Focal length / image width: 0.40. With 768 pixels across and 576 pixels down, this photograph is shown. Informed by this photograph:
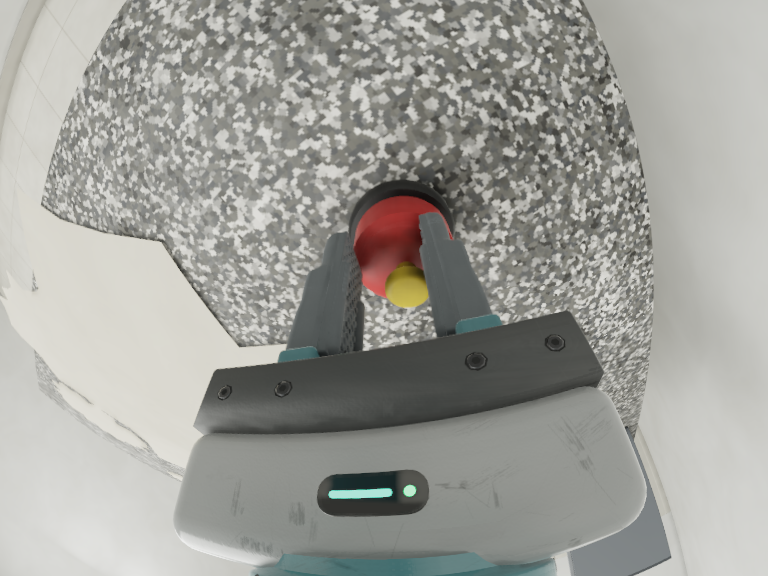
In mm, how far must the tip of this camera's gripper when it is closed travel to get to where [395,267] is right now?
13

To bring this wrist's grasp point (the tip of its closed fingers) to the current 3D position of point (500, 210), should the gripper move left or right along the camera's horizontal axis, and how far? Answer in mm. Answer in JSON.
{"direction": "right", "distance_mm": 72}

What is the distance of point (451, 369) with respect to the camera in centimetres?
6.0

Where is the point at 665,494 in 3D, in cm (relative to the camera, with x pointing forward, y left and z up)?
(118.8, -202.4, -148.5)

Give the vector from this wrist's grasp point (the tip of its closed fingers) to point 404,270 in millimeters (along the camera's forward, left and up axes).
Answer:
(-14, -7, -13)

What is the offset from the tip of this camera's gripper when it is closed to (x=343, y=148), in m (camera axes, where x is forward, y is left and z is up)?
(0.009, 0.025, 0.058)

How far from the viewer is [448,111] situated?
0.148 metres

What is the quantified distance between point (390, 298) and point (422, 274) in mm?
19

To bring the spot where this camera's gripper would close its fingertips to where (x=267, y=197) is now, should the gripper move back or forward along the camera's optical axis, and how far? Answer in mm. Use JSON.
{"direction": "forward", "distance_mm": 26}

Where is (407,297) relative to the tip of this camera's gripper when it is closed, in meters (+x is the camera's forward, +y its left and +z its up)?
(-0.008, -0.008, -0.025)

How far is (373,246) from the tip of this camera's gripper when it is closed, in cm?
0.8

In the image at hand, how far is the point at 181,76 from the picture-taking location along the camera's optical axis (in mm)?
124

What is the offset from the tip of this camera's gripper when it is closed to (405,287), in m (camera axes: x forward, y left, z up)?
(-0.012, -0.007, -0.020)

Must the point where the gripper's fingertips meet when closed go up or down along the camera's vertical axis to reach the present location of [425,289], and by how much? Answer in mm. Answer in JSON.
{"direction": "down", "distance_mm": 21}

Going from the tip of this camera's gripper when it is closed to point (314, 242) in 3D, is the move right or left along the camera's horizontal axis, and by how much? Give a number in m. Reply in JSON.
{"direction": "left", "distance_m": 0.048}

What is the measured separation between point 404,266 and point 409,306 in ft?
0.066

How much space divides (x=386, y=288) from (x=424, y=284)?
1.8 centimetres

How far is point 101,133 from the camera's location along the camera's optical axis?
0.135 m

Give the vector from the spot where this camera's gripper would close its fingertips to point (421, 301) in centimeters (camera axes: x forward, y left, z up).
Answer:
(-0.7, -1.5, -2.7)

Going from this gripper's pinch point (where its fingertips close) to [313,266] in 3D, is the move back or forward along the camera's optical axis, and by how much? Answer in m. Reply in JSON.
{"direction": "forward", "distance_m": 0.058}
